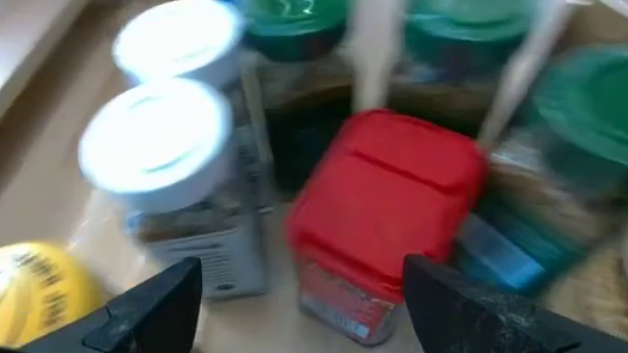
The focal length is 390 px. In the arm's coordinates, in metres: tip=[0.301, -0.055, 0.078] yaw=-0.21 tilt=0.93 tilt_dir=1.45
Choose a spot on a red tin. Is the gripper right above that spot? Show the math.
Red tin: at (385, 215)
Spot straight below the gripper: (308, 348)
Gap right in the image ≈ 0.031 m
Gap up in the image ≈ 0.024 m
Image right, in the arm's axes = (cos(yaw), sin(yaw)) = (cos(-0.21), sin(-0.21)) = (0.978, -0.208)
Image up, in the arm's axes = (-sin(yaw), cos(yaw)) = (0.208, 0.978)
Move = gap right * image right + gap up * image up = 0.031 * (0.978, -0.208) + 0.024 * (0.208, 0.978) = (0.035, 0.017) m
Goal = tip + move = (0.301, -0.055) + (0.035, 0.017) = (0.336, -0.038) m
Length of the move = sqrt(0.035^2 + 0.017^2) = 0.039 m
Lined up (within 0.02 m)? 0.039 >= 0.02, so no
